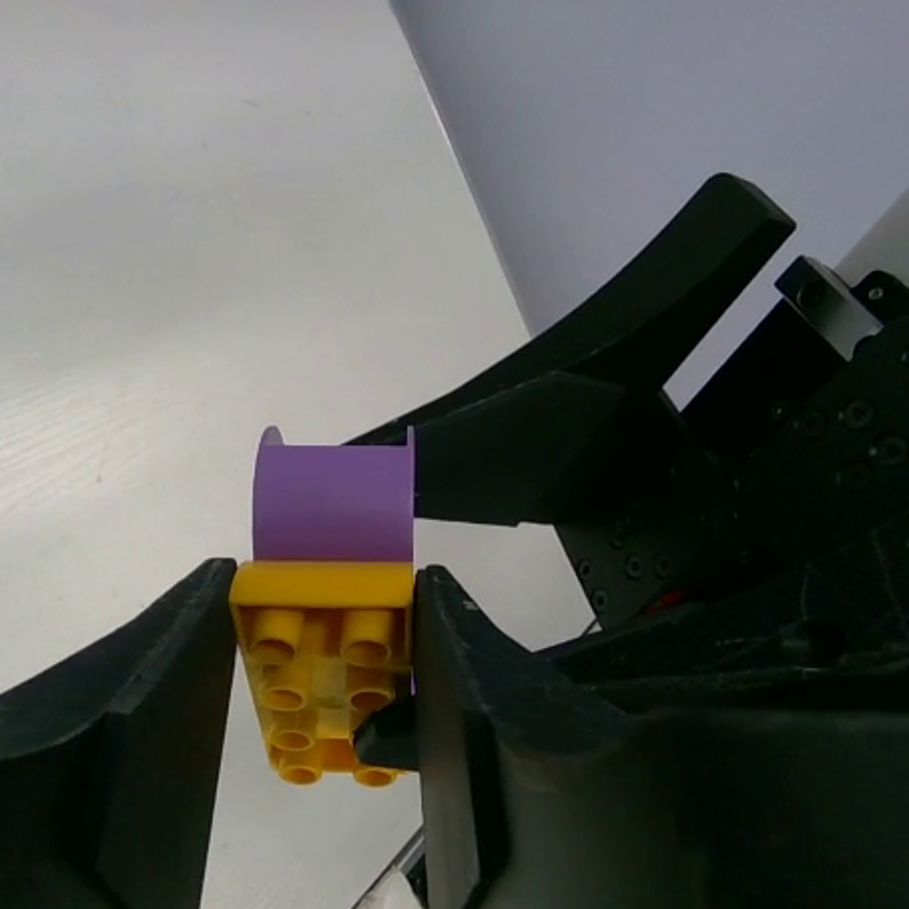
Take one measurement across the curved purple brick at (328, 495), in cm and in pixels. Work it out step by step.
Actual size ≈ 3.0 cm
Edge pixels: (253, 493), (411, 498)
Size in pixels = √((411 - 253)² + (498 - 493)²) = 158 px
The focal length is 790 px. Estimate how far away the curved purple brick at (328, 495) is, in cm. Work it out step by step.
Distance = focal length · actual size / size in pixels = 790 · 3.0 / 158 = 15.0 cm
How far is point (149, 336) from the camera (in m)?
0.425
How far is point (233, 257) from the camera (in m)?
0.467
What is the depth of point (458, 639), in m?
0.102
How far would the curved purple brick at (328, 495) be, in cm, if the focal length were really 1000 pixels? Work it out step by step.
Distance = focal length · actual size / size in pixels = 1000 · 3.0 / 158 = 19.0 cm
